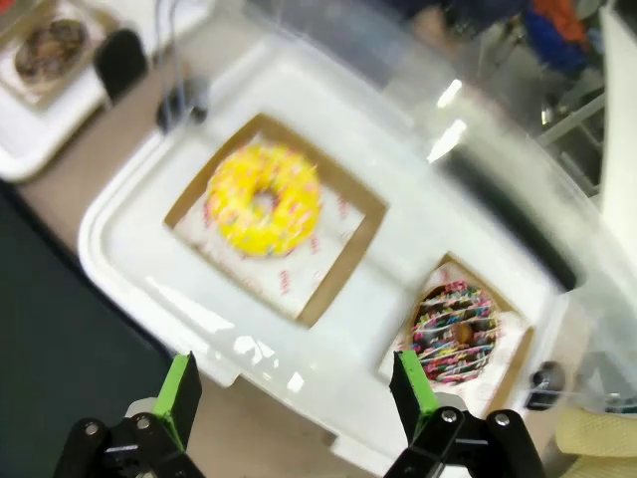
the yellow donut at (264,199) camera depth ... 12 inches
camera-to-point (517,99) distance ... 65 inches
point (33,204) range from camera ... 10 inches
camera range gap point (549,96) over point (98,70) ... 58 inches
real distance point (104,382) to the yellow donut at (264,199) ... 8 inches
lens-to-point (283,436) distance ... 11 inches
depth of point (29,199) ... 10 inches
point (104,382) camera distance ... 10 inches
